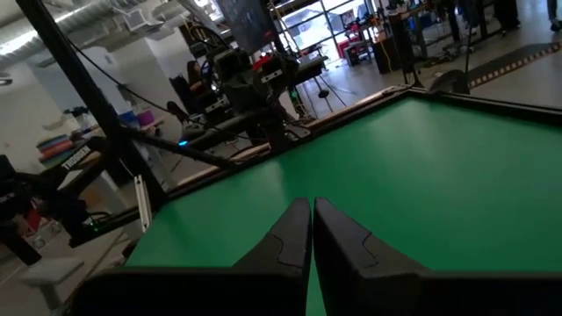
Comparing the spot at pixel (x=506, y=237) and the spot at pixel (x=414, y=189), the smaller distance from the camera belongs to the spot at pixel (x=506, y=237).
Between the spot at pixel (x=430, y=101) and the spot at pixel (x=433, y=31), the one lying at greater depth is the spot at pixel (x=433, y=31).
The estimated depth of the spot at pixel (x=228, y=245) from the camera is 45 cm.
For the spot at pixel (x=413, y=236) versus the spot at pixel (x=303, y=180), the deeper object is the spot at pixel (x=303, y=180).
